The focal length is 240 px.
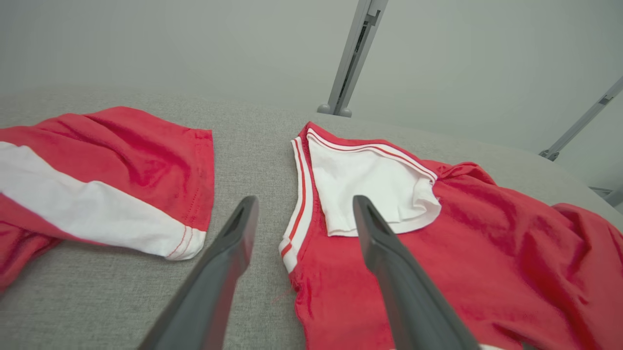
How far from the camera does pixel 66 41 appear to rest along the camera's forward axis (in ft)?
1.712

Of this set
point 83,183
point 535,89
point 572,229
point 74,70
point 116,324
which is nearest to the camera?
point 116,324

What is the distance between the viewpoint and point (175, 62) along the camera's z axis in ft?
1.937

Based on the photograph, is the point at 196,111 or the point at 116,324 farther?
the point at 196,111

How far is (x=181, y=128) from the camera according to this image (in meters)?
0.237

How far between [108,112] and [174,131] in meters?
0.053

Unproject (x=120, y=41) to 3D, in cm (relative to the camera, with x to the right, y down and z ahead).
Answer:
(-46.2, -35.5, 54.1)

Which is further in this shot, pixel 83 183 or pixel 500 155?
pixel 500 155

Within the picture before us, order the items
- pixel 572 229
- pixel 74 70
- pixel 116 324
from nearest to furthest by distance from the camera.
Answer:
1. pixel 116 324
2. pixel 572 229
3. pixel 74 70

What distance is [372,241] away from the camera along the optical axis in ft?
0.260

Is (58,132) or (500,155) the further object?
(500,155)

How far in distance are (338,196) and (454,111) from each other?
766mm

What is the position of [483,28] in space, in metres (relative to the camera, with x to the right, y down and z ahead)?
(0.463, -0.432, 0.610)

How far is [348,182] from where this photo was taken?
0.243 metres

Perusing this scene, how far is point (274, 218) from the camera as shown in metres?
0.205

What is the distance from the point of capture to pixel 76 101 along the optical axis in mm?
281

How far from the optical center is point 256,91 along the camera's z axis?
667 mm

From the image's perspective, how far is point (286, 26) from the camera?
0.565 metres

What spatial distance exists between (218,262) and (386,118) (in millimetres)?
798

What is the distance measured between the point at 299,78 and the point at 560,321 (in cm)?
67.7

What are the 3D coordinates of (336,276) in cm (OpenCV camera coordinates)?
(1.7, 6.4, 17.0)

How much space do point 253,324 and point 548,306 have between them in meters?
0.239

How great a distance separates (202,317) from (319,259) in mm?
121
